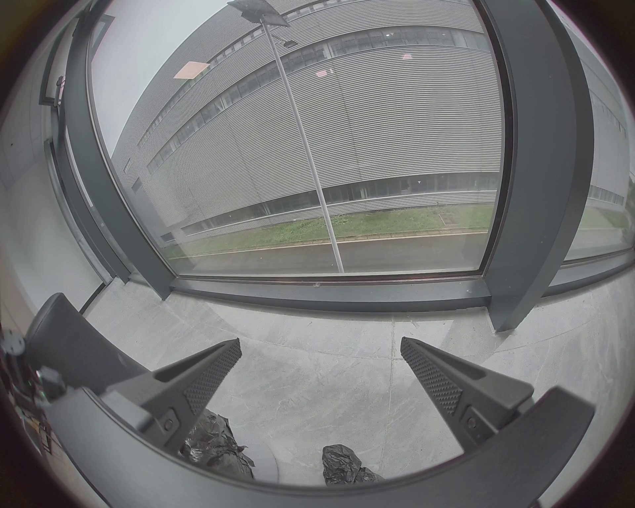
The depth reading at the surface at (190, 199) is 47.9 cm.
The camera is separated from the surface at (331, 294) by 46.1 cm.
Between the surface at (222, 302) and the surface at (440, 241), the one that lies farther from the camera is the surface at (222, 302).
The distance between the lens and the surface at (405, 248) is 37.8 cm.
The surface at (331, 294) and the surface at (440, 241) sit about 30.4 cm from each other.
